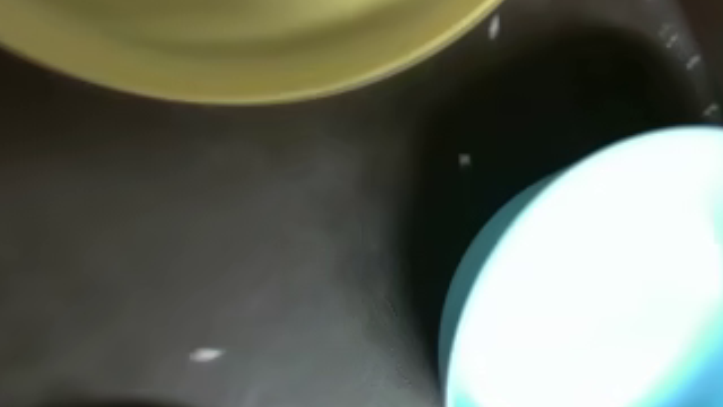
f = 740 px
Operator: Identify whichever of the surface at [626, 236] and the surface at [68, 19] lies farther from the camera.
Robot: The surface at [626, 236].
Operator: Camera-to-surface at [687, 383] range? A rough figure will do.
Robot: 22 cm.
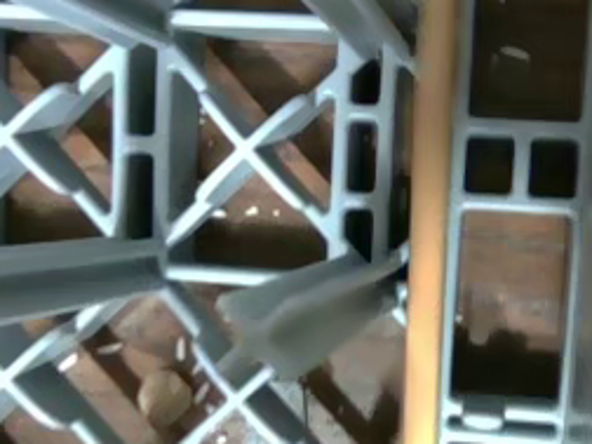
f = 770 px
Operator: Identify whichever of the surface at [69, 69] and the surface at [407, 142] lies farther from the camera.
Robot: The surface at [69, 69].
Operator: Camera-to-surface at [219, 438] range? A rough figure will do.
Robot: 19 cm.
